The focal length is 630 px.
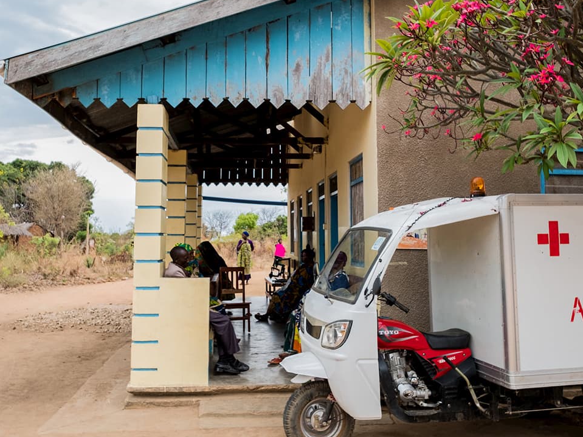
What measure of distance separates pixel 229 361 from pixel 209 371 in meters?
0.27

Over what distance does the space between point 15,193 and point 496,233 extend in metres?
44.5

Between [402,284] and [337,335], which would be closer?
[337,335]

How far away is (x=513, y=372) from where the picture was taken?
4.89 metres

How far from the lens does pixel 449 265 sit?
5.92 metres

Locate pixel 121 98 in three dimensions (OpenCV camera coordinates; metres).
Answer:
(-1.91, -1.35, 6.92)

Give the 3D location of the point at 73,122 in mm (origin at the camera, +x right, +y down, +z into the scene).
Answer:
(-3059, -1346, 8630)

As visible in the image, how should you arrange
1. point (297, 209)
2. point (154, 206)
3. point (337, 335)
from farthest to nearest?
point (297, 209) > point (154, 206) > point (337, 335)

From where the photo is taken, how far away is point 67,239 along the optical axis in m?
38.4

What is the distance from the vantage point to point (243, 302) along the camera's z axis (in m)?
10.3

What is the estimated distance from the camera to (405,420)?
16.5ft

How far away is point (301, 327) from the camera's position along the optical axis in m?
5.68

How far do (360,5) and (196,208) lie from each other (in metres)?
9.42

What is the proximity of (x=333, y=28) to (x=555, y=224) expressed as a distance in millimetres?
3506

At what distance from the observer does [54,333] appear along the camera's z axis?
12.9 m

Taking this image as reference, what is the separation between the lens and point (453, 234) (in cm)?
586

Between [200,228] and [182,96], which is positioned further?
[200,228]

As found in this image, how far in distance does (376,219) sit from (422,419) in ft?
5.73

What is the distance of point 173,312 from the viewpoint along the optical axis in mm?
6799

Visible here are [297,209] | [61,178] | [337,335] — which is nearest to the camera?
[337,335]

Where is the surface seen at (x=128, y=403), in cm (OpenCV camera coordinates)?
(-171, 193, 665)

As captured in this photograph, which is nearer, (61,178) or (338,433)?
(338,433)

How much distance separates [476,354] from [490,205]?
1.26 meters
